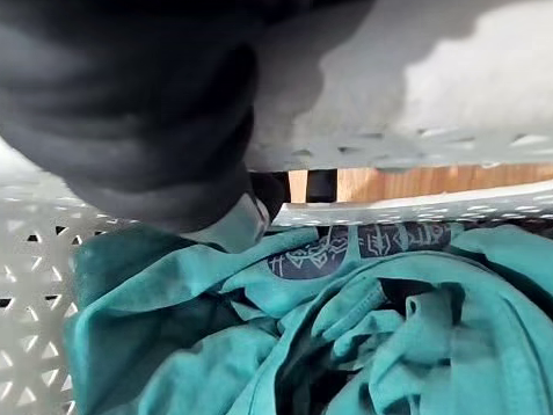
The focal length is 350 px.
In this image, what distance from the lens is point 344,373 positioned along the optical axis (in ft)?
0.520

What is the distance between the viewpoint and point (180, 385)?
16.3 cm

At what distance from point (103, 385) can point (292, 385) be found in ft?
0.279

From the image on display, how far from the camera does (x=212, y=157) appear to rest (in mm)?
67

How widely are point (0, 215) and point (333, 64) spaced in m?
0.172

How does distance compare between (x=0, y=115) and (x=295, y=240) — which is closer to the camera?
(x=0, y=115)

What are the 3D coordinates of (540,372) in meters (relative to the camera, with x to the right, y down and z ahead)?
(0.089, 0.055, 0.113)

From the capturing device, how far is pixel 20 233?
0.175 m

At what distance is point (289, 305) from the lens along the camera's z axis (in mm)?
173

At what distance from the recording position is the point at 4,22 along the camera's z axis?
0.124ft

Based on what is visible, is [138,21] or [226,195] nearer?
[138,21]

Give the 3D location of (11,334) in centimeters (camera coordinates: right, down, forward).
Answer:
(-12.2, 5.9, 17.2)

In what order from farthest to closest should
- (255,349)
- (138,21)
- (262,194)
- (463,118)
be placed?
1. (255,349)
2. (262,194)
3. (463,118)
4. (138,21)

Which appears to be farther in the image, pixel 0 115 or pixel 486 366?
pixel 486 366

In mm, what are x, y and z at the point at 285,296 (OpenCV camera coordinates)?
(5, 44, 173)

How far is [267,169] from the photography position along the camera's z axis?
0.100m

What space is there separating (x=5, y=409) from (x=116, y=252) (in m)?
0.079

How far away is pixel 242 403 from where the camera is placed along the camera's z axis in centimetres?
15.2

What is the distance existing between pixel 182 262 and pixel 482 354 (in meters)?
0.140

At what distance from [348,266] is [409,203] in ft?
0.158

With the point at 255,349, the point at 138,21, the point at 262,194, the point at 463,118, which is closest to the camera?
the point at 138,21

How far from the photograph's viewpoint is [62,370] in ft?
0.591
